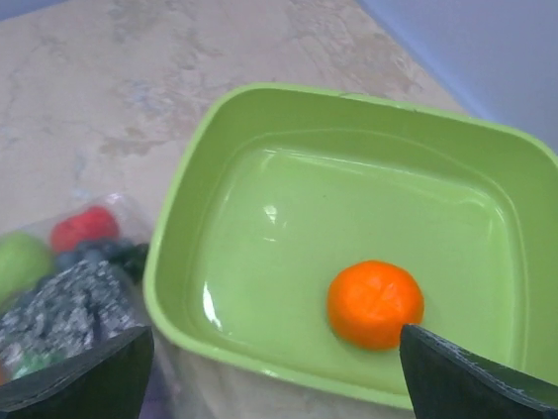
Comparing the point at (334, 213) and the point at (80, 210), the smaller distance from the camera belongs to the point at (80, 210).
In camera coordinates, the point at (432, 184) has a depth of 47.7 cm.
Measured from the camera, the point at (418, 384) is 12.3 cm away.
How much farther the point at (187, 7) is than the point at (58, 228) from the camera: 24.8 cm.
Along the camera's viewing axis, the point at (175, 213) is 37.7 cm out.
